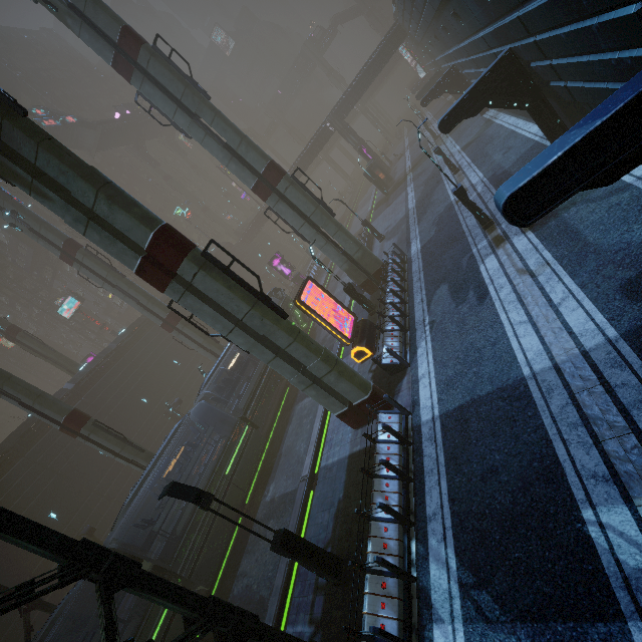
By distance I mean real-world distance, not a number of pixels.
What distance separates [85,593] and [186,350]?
23.7 meters

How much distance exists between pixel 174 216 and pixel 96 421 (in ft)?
207

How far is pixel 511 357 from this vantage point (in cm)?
955

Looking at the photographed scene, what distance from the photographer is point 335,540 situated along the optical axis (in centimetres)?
1045

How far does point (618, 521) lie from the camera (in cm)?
557

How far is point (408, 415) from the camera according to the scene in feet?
37.3

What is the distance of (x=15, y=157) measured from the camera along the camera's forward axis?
9344mm

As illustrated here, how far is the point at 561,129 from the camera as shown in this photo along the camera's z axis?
1416 centimetres

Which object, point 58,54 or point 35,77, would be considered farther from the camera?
point 58,54

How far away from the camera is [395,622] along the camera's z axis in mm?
7047

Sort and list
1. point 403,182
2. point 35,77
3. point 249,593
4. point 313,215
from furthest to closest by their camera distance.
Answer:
point 35,77 > point 403,182 > point 313,215 > point 249,593

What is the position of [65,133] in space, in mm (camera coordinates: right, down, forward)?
(-38498, -28212, 48406)

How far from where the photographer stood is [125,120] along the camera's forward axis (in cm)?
5572

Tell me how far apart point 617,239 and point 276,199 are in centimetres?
1578

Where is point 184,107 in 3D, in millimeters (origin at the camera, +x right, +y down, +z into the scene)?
(-7312, -11382, 17141)

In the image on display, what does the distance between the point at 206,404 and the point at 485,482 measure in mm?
16471

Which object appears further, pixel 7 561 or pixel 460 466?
pixel 7 561

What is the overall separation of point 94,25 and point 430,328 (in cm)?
2184

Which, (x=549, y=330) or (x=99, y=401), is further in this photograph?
(x=99, y=401)

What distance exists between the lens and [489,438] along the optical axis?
8453 millimetres

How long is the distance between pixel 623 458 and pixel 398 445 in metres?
5.61

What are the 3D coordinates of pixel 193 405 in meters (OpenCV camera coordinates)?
(-14.90, 9.88, 37.41)

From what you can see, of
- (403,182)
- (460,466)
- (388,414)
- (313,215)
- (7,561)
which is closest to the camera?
(460,466)
